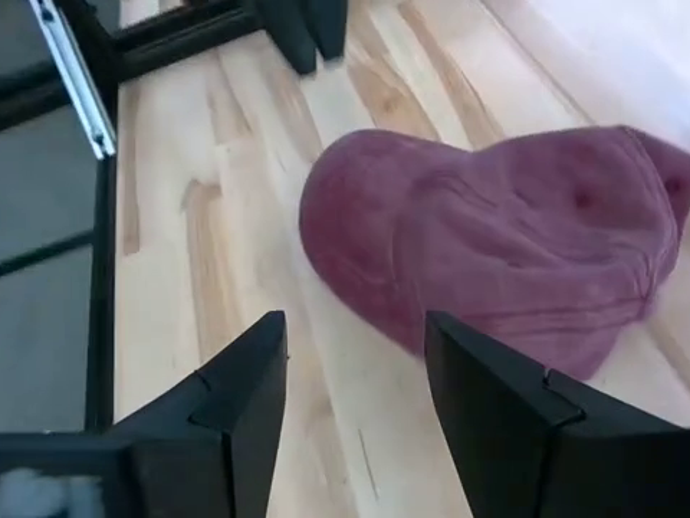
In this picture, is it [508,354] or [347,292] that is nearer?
[508,354]

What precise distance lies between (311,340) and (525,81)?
10.40 inches

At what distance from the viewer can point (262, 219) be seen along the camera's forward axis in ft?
1.17

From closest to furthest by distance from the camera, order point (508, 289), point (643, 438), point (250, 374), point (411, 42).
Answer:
point (643, 438) < point (250, 374) < point (508, 289) < point (411, 42)

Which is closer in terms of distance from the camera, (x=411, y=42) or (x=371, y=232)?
(x=371, y=232)

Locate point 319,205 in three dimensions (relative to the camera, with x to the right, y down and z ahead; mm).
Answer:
(-17, -34, 299)

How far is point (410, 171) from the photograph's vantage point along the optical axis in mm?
273

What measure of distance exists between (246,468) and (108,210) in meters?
0.39

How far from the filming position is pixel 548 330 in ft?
0.71

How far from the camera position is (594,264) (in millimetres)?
223

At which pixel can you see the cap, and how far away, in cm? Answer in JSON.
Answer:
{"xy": [496, 245], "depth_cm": 23.2}

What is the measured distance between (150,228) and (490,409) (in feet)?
1.16

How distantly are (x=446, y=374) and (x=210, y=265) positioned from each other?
0.28 m

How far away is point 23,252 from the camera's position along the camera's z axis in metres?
1.58

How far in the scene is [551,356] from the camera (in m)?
0.21

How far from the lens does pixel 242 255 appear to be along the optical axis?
341 mm

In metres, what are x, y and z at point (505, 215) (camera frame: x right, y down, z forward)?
(0.082, -0.023, 0.246)

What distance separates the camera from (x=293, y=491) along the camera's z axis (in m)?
0.25
